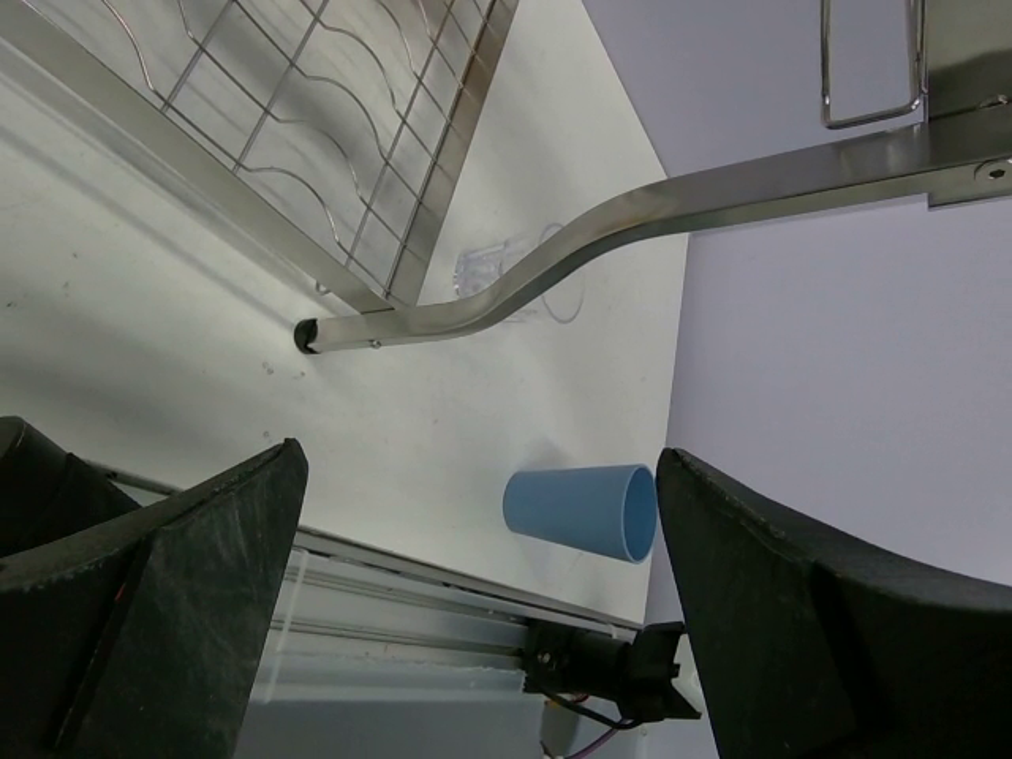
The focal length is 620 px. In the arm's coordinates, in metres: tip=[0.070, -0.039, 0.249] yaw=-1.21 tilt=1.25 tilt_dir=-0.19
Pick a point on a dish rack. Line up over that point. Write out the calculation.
Dish rack: pixel (313, 122)
Going straight down, the gripper lands at: (40, 434)
Offset right in the picture ~ 0.147 m
Offset up in the picture ~ 0.209 m
Picture right, in the arm's axes = (cos(yaw), sin(yaw)) = (cos(-1.21), sin(-1.21)) = (0.353, -0.936)
Picture up, in the arm's axes = (-sin(yaw), cos(yaw)) = (0.936, 0.353)
Move = offset right * picture right + offset up * picture up = 0.147 * (0.353, -0.936) + 0.209 * (0.936, 0.353) = (0.248, -0.064) m
Goal = tip + move = (0.070, -0.039) + (0.248, -0.064) = (0.318, -0.103) m
Distance to move = sqrt(0.248**2 + (-0.064)**2) = 0.256 m
Already lined up (within 0.02 m)? 0.256 >= 0.02, so no
